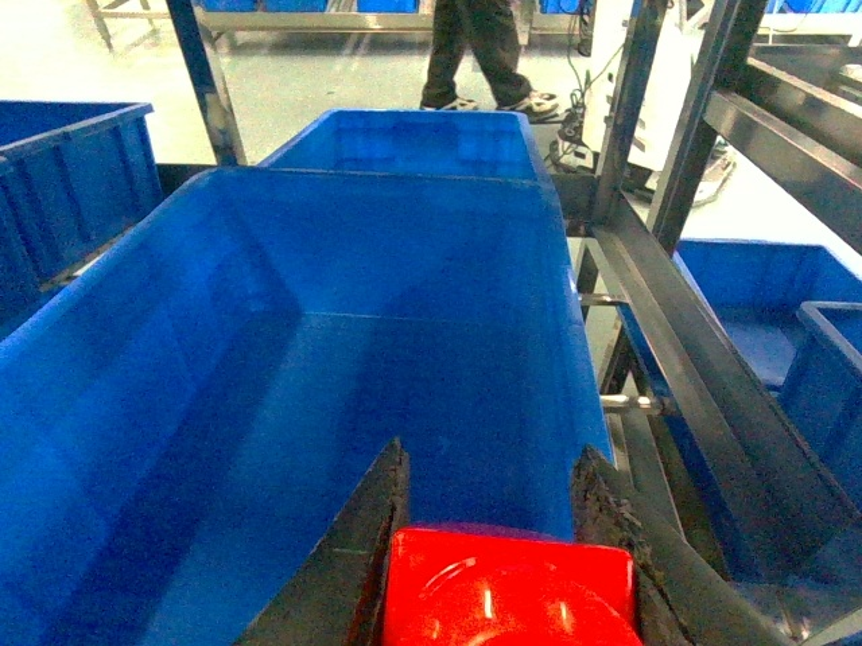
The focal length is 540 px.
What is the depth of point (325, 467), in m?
0.44
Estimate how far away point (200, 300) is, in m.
0.48
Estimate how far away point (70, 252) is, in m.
0.75
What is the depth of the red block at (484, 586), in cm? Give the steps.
Actual size ≈ 3.1 cm
Edge pixels: (388, 586), (632, 586)
Apparent size = 632 - 388 = 244 px
Depth = focal length × actual size / apparent size = 540 × 3.1 / 244 = 6.9 cm
